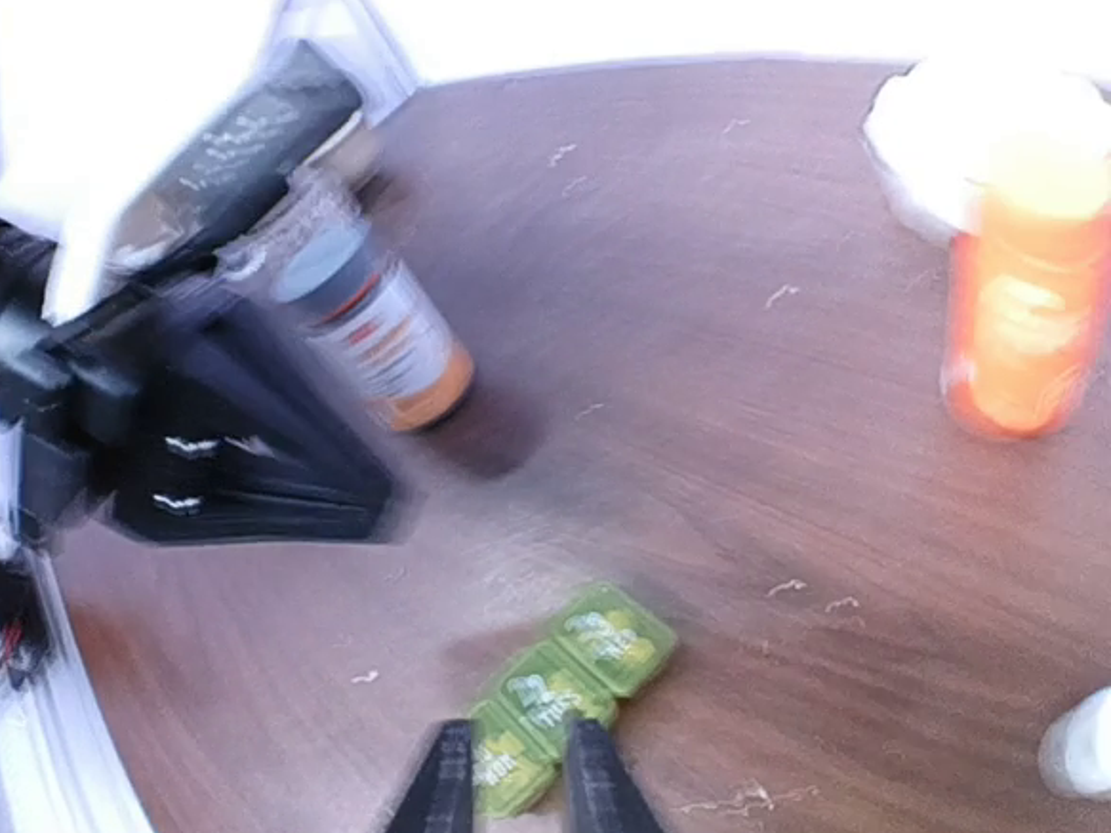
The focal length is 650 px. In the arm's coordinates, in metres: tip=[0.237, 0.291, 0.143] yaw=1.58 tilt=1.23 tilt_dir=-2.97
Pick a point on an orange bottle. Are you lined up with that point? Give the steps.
Orange bottle: pixel (1028, 279)
Going straight down, the gripper lands at: (687, 818)
Offset right in the picture ≈ 0.149 m
Offset up in the picture ≈ 0.104 m
Picture right, in the arm's axes = (cos(yaw), sin(yaw)) = (cos(1.58), sin(1.58)) = (-0.009, 1.000)
Picture up, in the arm's axes = (-sin(yaw), cos(yaw)) = (-1.000, -0.009)
Move = offset right * picture right + offset up * picture up = 0.149 * (-0.009, 1.000) + 0.104 * (-1.000, -0.009) = (-0.105, 0.148) m
New position = tip + move = (0.237, 0.291) + (-0.105, 0.148) = (0.132, 0.439) m
Distance to move = sqrt((-0.105)^2 + 0.148^2) = 0.181 m
Lined up (within 0.02 m)? 0.181 >= 0.02, so no
